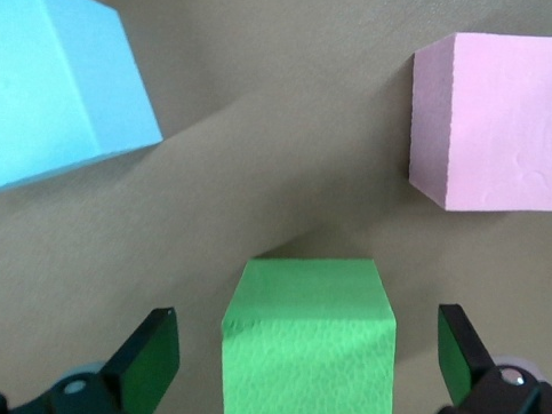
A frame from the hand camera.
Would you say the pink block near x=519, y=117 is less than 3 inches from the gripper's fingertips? nope
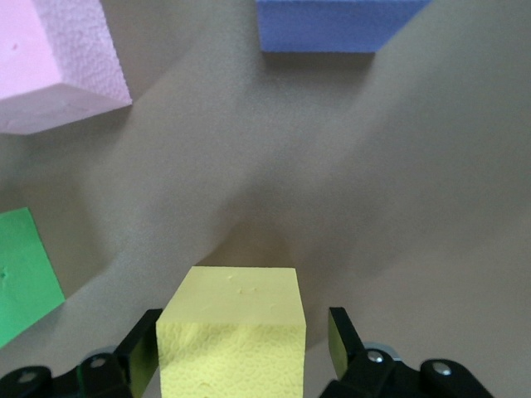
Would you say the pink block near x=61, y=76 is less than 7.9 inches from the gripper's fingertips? yep
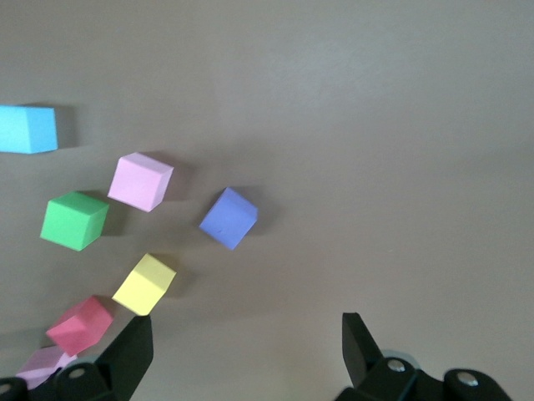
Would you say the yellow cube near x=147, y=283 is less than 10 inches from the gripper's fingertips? nope
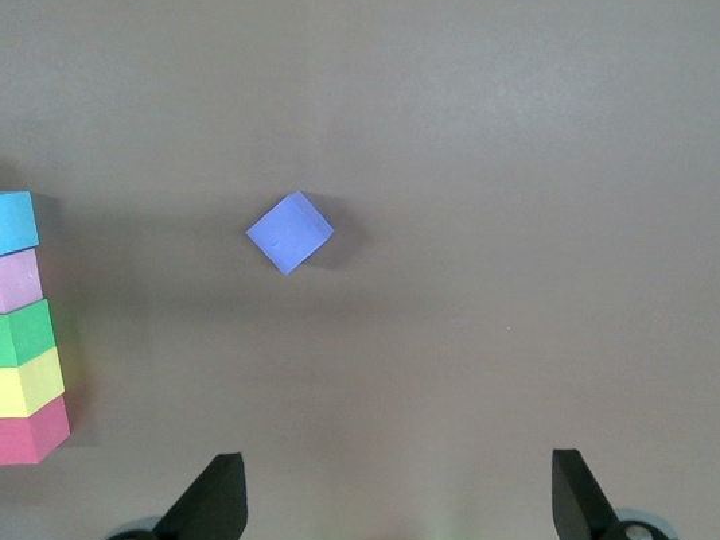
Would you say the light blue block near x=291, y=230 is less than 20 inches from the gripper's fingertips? yep
